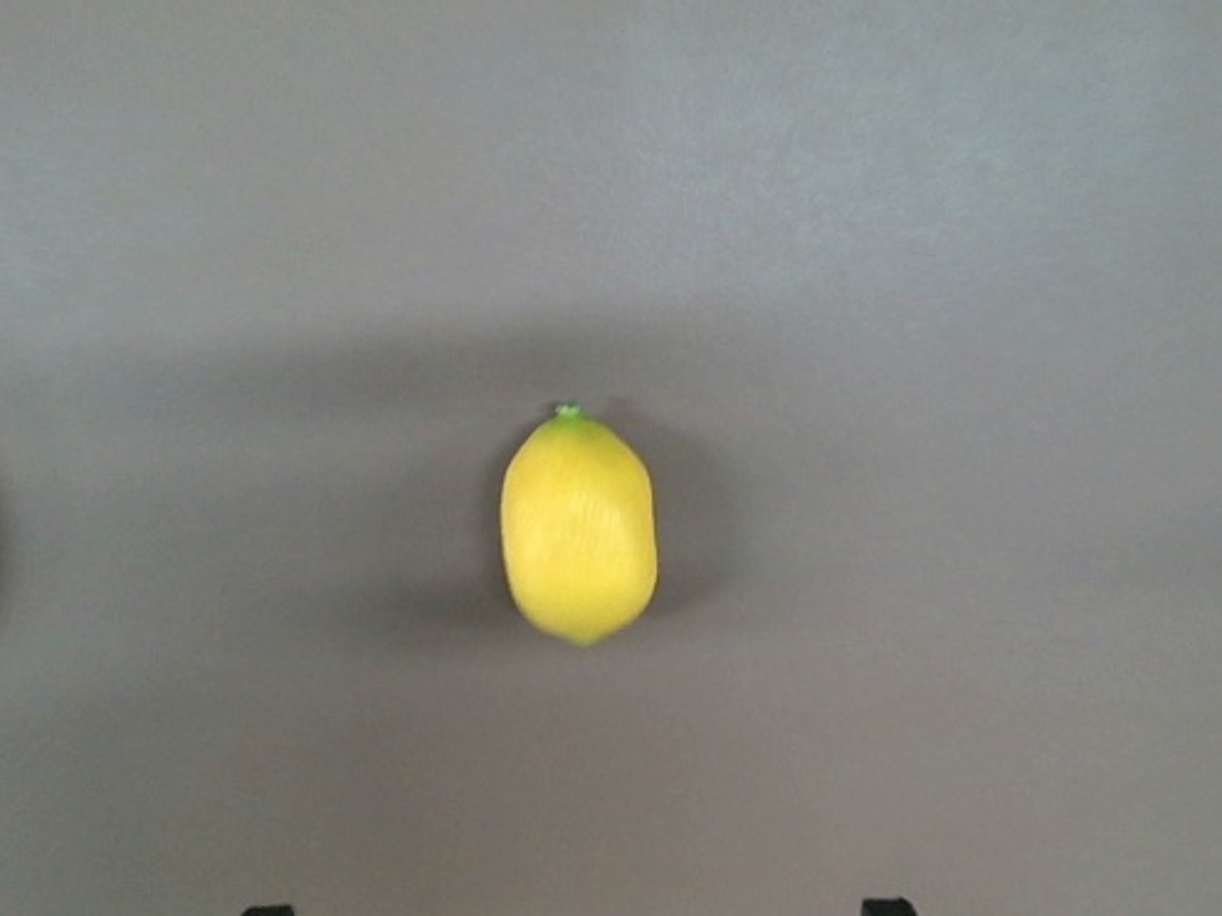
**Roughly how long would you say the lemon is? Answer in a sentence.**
That's around 91 millimetres.

